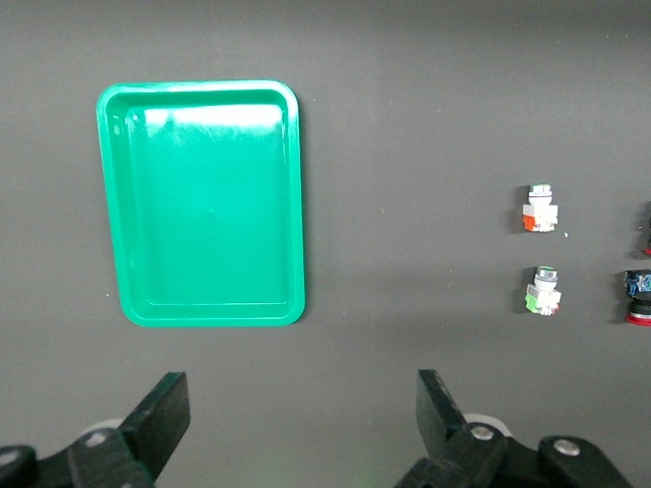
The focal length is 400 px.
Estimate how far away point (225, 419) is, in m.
0.63
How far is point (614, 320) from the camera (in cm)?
57.8
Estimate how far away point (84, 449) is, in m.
0.10
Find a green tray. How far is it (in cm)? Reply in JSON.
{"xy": [201, 157], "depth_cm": 54.3}
